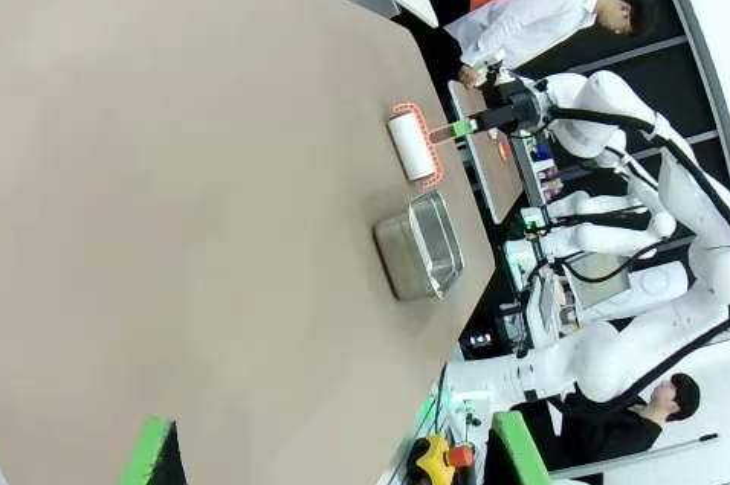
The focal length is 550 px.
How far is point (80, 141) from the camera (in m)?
0.32
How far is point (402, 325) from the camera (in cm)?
69.4
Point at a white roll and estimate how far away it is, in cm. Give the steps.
Position in the image: (405, 128)
Edge pixels: (400, 114), (424, 177)
Apparent size = √((424 - 400)² + (177 - 114)²) = 67 px
Physical size ≈ 10.7 cm
Distance = focal length · physical size / apparent size = 550 · 10.7 / 67 = 87.8 cm
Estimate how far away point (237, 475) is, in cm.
37.1
